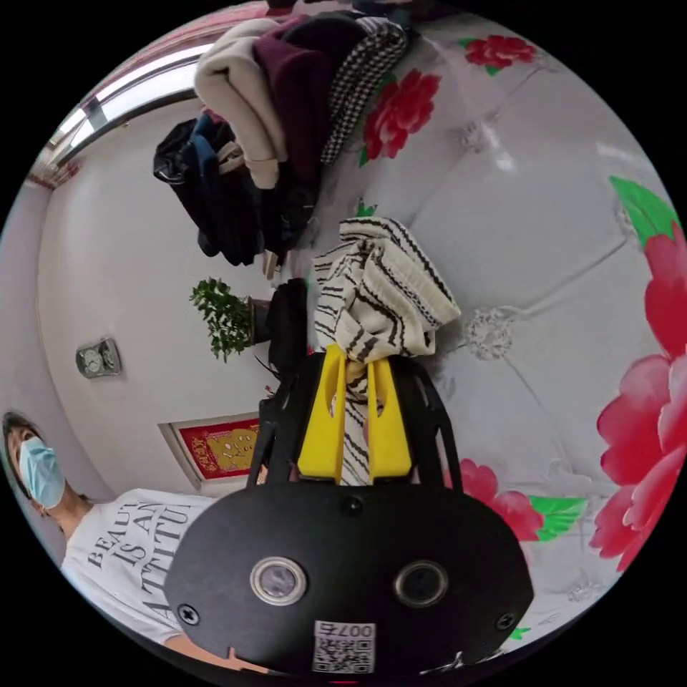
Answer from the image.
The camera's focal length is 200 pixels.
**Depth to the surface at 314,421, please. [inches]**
3.0 in

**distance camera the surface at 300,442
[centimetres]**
6.9 cm

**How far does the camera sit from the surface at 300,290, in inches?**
20.6 in

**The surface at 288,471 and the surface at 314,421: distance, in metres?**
0.022 m

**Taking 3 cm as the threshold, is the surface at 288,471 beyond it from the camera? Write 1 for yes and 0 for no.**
1

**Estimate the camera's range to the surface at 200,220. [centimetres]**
31.2 cm

